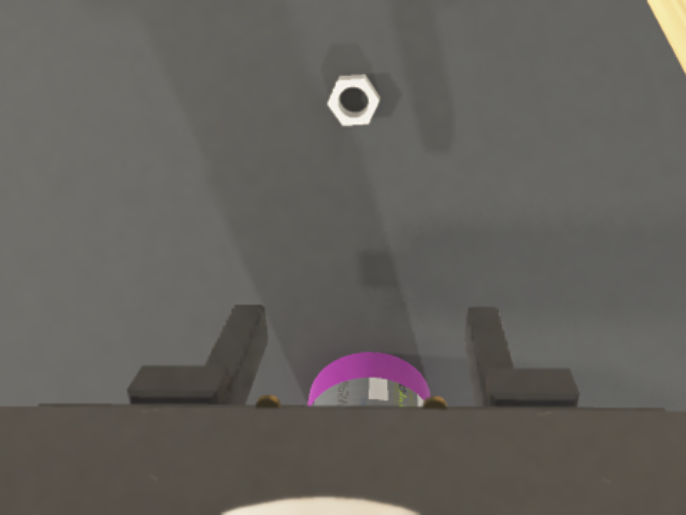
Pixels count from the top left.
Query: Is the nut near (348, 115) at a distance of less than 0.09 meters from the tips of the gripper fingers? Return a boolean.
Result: True
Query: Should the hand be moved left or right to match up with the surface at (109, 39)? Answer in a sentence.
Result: With respect to the fingers, the surface at (109, 39) is located on the left.
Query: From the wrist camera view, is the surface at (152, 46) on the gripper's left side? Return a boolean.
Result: True
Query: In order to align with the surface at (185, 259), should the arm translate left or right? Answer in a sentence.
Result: The lateral correction needed for the surface at (185, 259) is to the left.
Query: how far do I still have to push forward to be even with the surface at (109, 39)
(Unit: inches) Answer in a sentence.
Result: Only counting the approach direction, the surface at (109, 39) is forward of the fingertip plane by 1.2 inches.
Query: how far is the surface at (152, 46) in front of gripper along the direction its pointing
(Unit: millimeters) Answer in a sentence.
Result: In the pointing direction, the distance still to close between the jaws and the surface at (152, 46) is 31 millimeters.
